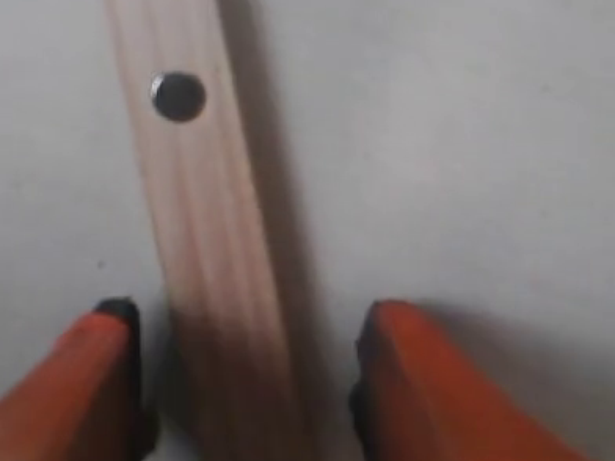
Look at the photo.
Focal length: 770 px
Looking through the camera, the spot at column 432, row 19 is about 12 centimetres away.
The vector from the spot at column 27, row 362 to the spot at column 11, row 55 has a length of 5 centimetres.
The estimated distance from the spot at column 50, row 5 to the spot at column 138, row 267 is 4 centimetres.
